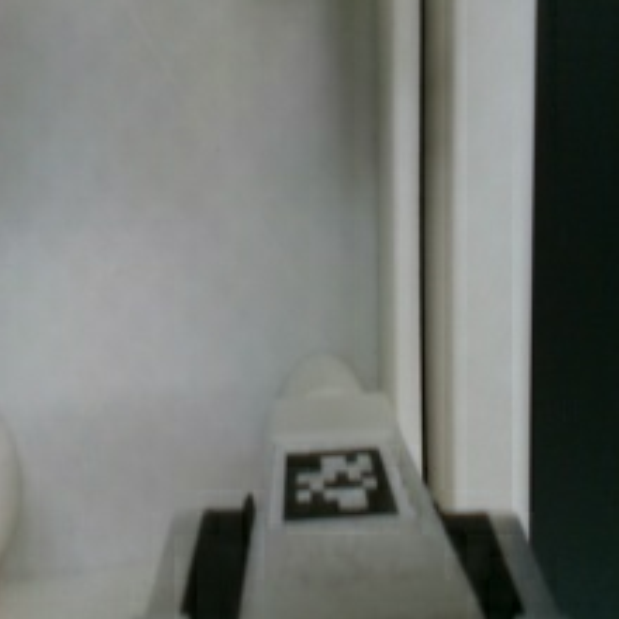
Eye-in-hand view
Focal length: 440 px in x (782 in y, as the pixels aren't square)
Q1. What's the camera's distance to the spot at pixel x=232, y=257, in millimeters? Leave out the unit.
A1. 137

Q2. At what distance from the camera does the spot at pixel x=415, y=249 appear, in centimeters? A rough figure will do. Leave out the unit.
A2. 11

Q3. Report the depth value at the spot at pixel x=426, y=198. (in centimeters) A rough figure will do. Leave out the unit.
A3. 11

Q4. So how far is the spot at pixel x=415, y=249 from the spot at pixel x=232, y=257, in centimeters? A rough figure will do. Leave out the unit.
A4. 6

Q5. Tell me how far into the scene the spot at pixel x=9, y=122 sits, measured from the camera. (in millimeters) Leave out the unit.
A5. 133

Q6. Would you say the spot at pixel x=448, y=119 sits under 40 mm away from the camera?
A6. nope

